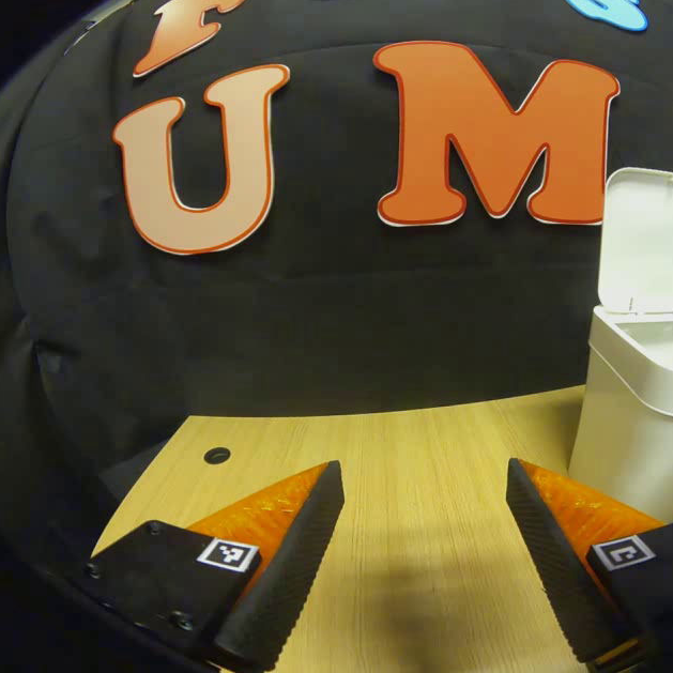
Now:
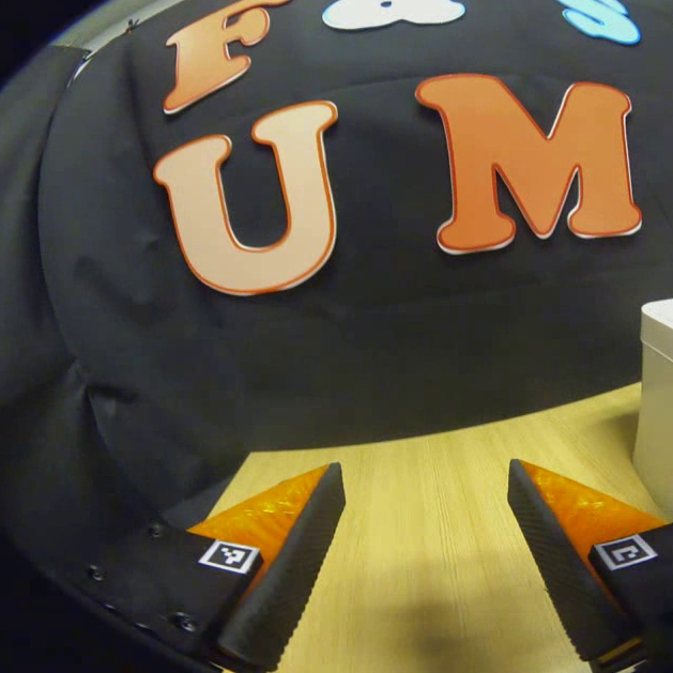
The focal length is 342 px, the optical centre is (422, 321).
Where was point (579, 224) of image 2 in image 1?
[539, 207]
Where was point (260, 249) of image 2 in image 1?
[199, 210]
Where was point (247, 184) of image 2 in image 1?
[195, 145]
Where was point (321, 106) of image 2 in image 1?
[275, 69]
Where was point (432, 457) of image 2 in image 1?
[357, 438]
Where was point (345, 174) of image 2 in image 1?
[289, 138]
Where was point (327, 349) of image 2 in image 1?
[258, 317]
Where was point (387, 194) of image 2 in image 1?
[331, 159]
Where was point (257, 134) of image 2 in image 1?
[209, 96]
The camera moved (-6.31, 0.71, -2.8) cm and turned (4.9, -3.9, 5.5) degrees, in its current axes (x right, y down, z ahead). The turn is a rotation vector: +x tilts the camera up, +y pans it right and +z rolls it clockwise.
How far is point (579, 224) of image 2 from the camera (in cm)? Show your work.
In image 1: (539, 207)
Lens distortion: too large to triangulate
Depth ≈ 47.4 cm
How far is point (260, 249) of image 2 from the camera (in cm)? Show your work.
In image 1: (199, 210)
Lens distortion: too large to triangulate
Depth ≈ 43.8 cm
